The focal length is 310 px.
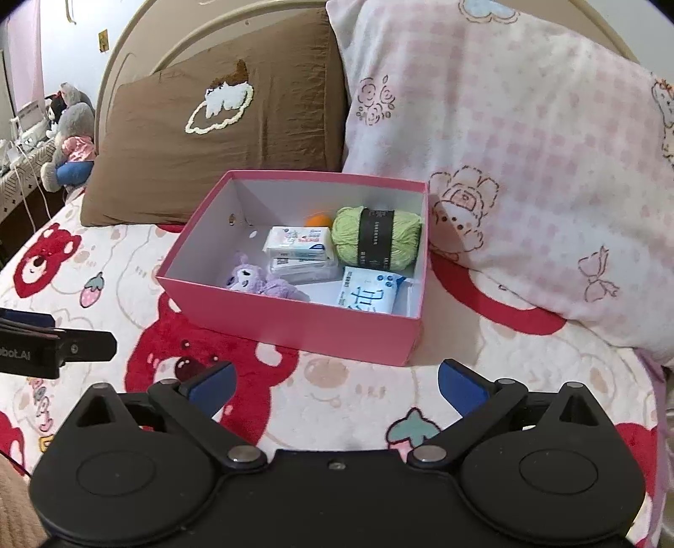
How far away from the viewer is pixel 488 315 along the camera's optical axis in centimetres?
36.0

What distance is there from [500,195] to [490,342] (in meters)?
0.179

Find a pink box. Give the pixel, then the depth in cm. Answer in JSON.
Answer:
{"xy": [295, 325], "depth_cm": 30.6}

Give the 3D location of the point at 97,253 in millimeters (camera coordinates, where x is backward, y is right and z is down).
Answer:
(-498, -482, -76)

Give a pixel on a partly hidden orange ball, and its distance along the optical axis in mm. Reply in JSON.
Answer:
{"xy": [318, 220], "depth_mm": 434}

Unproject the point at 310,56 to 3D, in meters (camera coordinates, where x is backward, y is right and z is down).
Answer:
(-0.352, -0.036, -0.332)

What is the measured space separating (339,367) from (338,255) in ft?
0.469

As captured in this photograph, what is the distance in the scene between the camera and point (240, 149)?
41.9cm

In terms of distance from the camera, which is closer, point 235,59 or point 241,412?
point 241,412

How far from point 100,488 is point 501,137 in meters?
0.419

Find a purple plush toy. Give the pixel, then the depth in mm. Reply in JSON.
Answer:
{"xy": [261, 283], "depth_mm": 377}

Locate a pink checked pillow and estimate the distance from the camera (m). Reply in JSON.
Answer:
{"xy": [527, 148], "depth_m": 0.292}

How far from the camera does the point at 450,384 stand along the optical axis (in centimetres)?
11.7

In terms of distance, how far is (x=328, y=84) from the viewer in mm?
376

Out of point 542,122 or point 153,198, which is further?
point 153,198

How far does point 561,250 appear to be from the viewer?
1.035 feet

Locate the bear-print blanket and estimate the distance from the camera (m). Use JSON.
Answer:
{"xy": [346, 388], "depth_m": 0.323}

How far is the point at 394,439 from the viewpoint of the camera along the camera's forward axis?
0.934 feet

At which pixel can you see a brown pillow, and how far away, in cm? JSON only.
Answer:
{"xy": [219, 139], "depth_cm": 42.4}

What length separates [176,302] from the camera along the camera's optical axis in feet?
1.100

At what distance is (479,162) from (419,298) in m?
0.202

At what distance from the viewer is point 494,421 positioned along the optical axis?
6.3 centimetres

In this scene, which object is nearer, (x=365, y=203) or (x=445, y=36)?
(x=445, y=36)
